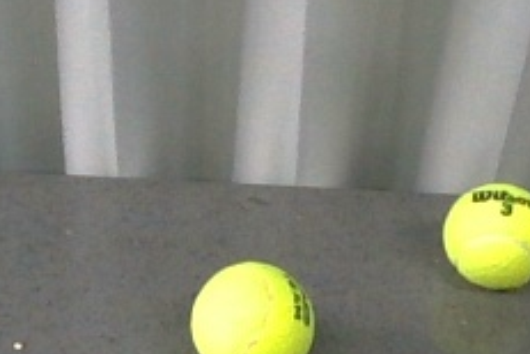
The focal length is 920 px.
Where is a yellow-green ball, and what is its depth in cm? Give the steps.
Location: (251, 320)
Endpoints: (191, 324), (313, 324)
Size in the image = 313 - 191 = 122 px
Physical size ≈ 6.6 cm
Distance from the camera = focal length · physical size / size in the image = 920 · 6.6 / 122 = 49.8 cm
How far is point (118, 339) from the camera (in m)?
0.541
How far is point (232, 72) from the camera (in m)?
0.680
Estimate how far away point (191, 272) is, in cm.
60.5
